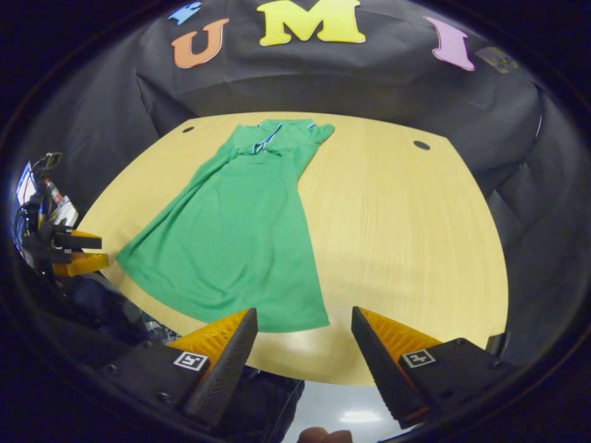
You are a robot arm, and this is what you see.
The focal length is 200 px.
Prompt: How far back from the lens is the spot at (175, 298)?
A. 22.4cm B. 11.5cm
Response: A

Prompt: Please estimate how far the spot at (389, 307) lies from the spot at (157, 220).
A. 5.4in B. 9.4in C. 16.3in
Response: C

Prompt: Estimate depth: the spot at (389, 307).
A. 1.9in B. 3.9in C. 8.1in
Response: C

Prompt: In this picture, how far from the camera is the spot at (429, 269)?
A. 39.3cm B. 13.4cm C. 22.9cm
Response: C

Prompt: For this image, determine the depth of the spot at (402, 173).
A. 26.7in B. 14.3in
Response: B

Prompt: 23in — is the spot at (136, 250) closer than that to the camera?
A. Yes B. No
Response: A

